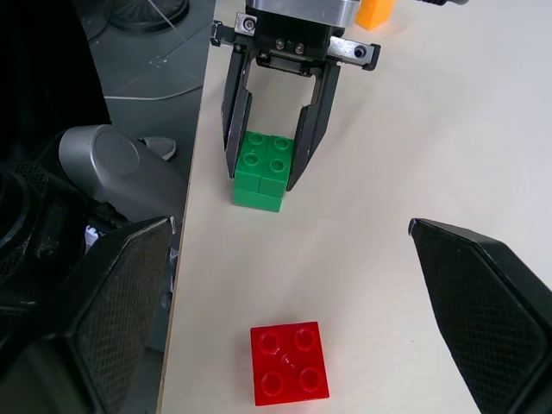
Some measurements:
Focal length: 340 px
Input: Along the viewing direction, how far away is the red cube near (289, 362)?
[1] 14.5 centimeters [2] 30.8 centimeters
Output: [1]
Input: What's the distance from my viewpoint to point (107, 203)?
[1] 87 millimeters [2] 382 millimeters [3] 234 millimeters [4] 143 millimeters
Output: [2]
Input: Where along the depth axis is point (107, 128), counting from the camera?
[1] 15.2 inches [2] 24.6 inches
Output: [1]
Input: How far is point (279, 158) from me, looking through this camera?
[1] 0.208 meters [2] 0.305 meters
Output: [1]
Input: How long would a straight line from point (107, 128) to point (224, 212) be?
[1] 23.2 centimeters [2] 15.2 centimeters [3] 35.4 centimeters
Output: [1]
